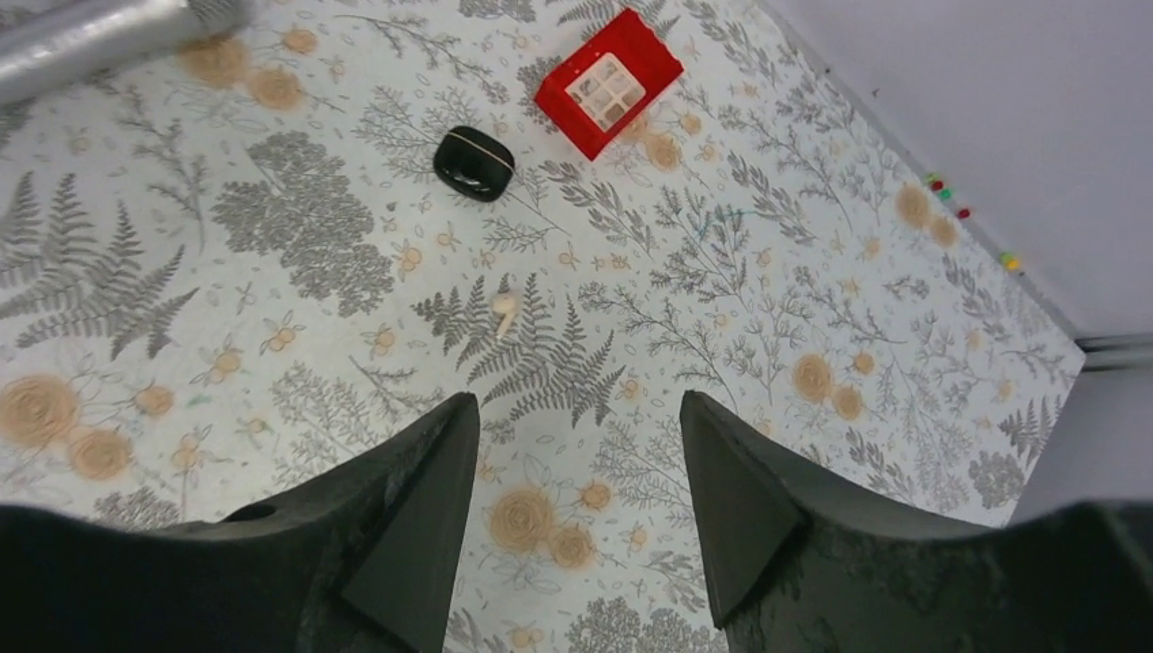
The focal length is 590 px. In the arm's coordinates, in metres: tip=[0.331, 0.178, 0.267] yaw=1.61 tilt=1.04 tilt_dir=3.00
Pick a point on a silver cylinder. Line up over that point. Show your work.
Silver cylinder: at (90, 34)
Where the gripper would land: (466, 412)
Error right in the image ≈ -0.221 m
Error up in the image ≈ 0.211 m
Image right, in the arm's axes = (cos(yaw), sin(yaw)) = (cos(1.61), sin(1.61)) = (-0.039, 0.999)
Image up, in the arm's axes = (-sin(yaw), cos(yaw)) = (-0.999, -0.039)
Move = error right × image right + error up × image up = -0.221 × (-0.039, 0.999) + 0.211 × (-0.999, -0.039) = (-0.202, -0.229) m
New position = tip + move = (0.331, 0.178) + (-0.202, -0.229) = (0.129, -0.051) m
Distance to move = √((-0.202)² + (-0.229)²) = 0.305 m
Lined up to begin with (within 0.02 m)? 0.305 ≥ 0.02, so no
